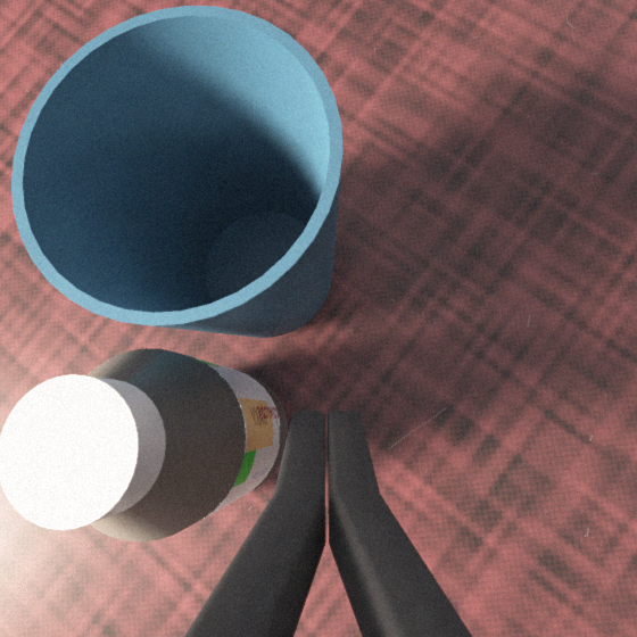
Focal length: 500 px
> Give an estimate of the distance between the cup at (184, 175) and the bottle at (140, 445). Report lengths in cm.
approx. 11.1 centimetres
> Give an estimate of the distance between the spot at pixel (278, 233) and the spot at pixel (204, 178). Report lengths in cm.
approx. 4.1 centimetres
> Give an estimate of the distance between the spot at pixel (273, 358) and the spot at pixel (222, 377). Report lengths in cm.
approx. 6.5 centimetres
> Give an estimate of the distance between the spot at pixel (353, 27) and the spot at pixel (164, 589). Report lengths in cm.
approx. 25.4 centimetres
